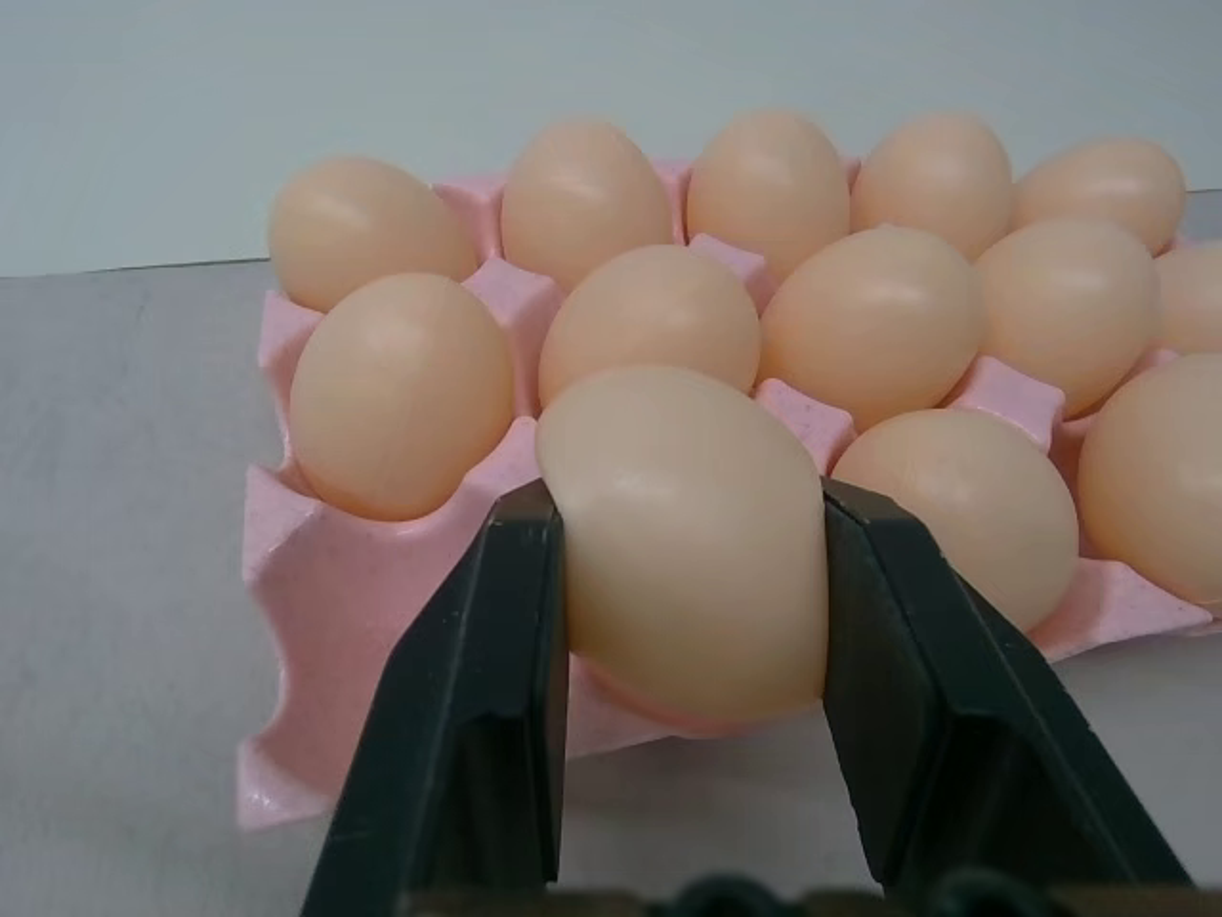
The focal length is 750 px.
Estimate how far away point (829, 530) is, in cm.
9.0
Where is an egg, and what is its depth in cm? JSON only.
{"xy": [401, 396], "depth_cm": 12.0}
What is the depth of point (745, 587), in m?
0.083
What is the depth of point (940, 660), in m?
0.066
